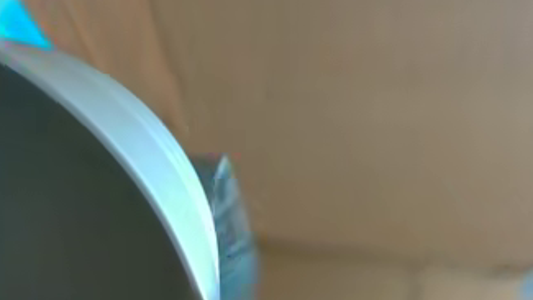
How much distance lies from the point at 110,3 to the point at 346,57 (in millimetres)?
330

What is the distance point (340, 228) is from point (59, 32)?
36.48 inches

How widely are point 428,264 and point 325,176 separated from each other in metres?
0.50

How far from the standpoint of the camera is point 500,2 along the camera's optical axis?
0.62m

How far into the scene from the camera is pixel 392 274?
137.2 centimetres

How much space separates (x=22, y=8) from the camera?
1.260 feet

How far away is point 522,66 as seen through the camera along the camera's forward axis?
2.309ft

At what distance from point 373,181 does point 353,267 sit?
16.71 inches

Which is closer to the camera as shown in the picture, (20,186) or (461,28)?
(20,186)

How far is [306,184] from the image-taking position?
42.81 inches

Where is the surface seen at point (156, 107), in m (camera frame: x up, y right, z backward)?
(0.058, -0.150, -0.713)

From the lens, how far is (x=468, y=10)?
0.63 metres

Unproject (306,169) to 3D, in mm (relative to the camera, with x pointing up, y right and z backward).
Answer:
(-38, 73, -1030)

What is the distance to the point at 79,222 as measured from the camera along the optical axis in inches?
4.92

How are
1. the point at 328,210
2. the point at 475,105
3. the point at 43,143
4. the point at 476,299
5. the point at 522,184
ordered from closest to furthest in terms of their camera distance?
the point at 43,143, the point at 475,105, the point at 522,184, the point at 328,210, the point at 476,299

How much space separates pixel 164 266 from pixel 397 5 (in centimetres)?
58.1

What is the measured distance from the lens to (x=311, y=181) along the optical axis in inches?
42.06

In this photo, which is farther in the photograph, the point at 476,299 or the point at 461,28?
the point at 476,299

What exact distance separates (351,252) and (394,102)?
0.67 metres

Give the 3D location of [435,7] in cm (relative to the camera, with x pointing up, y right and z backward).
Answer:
(16.4, 19.2, -63.4)

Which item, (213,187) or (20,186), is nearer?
(20,186)

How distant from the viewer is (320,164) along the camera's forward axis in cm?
100.9

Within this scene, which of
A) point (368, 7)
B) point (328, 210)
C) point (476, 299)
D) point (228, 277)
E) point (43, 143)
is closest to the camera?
point (43, 143)
